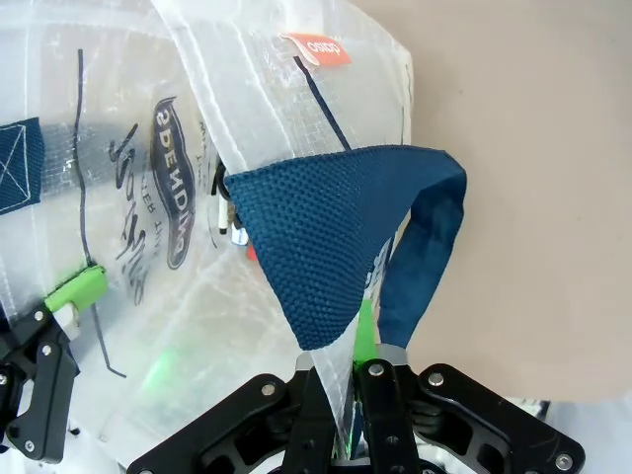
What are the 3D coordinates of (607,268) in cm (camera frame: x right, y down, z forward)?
(37.0, 3.0, 34.9)

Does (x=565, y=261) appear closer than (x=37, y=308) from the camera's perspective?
No

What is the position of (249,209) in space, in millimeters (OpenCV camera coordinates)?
(-15, -8, 77)

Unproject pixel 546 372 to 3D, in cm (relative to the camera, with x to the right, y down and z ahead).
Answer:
(34.1, 19.0, 43.3)

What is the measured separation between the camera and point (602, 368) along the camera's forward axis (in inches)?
16.22

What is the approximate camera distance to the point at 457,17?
278 mm

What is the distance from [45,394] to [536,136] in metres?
0.432

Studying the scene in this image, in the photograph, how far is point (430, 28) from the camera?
11.36 inches

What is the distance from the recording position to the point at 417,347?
45.0 centimetres

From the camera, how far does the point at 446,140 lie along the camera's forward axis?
334mm

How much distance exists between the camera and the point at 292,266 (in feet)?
0.269

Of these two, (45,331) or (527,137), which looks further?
(527,137)

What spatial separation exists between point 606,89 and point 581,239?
178 mm

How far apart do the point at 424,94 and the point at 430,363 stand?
1.131 feet

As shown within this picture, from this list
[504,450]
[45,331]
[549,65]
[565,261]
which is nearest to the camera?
[504,450]

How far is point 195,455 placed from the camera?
76 mm

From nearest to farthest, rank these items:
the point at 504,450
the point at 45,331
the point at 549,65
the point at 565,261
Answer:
1. the point at 504,450
2. the point at 45,331
3. the point at 549,65
4. the point at 565,261

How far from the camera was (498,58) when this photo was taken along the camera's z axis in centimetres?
28.7

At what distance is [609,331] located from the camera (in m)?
0.384

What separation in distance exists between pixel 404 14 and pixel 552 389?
55.3 centimetres

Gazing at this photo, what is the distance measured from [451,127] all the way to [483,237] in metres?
0.126

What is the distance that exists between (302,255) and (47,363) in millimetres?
127

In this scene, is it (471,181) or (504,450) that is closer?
(504,450)
